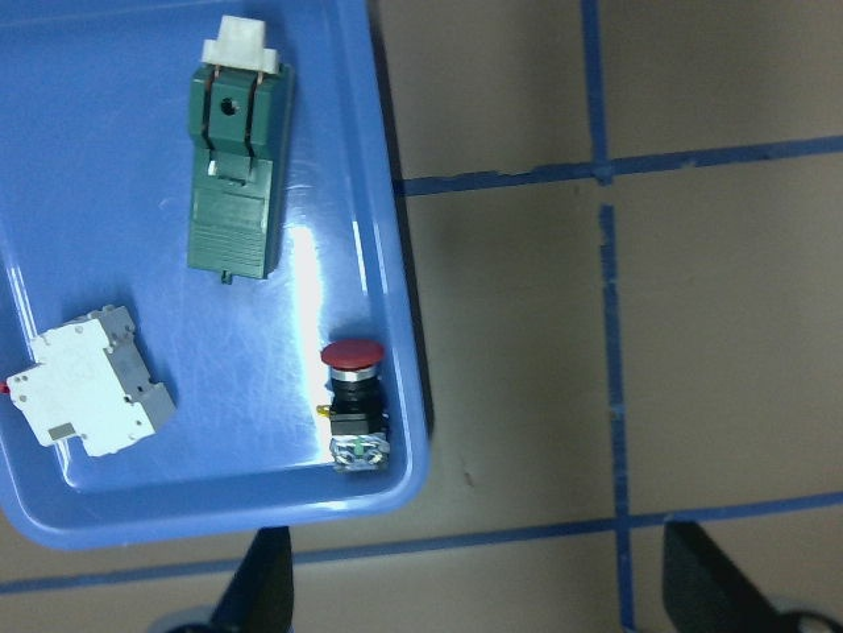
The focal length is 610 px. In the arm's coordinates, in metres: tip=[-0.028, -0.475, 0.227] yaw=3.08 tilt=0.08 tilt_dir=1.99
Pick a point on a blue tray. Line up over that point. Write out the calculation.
Blue tray: at (98, 150)
Going straight down, the gripper lands at: (433, 342)
Gap right in the image ≈ -0.192 m
Gap up in the image ≈ 0.121 m
Image right, in the arm's axes = (cos(yaw), sin(yaw)) = (cos(3.08), sin(3.08)) = (-0.998, 0.062)
Image up, in the arm's axes = (-sin(yaw), cos(yaw)) = (-0.062, -0.998)
Move = gap right × image right + gap up × image up = -0.192 × (-0.998, 0.062) + 0.121 × (-0.062, -0.998) = (0.184, -0.133) m
New position = tip + move = (-0.028, -0.475) + (0.184, -0.133) = (0.156, -0.608) m
Distance to move = √(0.184² + (-0.133)²) = 0.227 m
Lined up before the move (within 0.02 m)? 0.227 ≥ 0.02, so no
